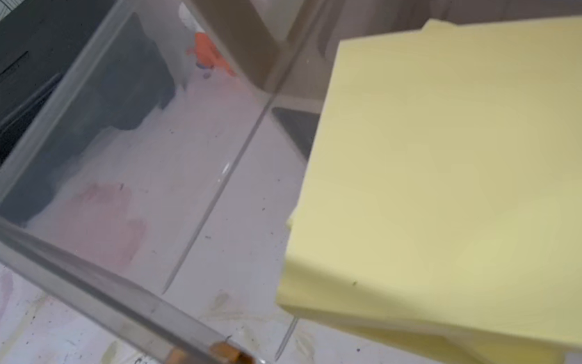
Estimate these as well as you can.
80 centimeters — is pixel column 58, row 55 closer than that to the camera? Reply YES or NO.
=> YES
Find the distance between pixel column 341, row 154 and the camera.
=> approximately 12.6 centimeters
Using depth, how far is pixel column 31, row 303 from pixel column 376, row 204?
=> approximately 42.7 centimeters
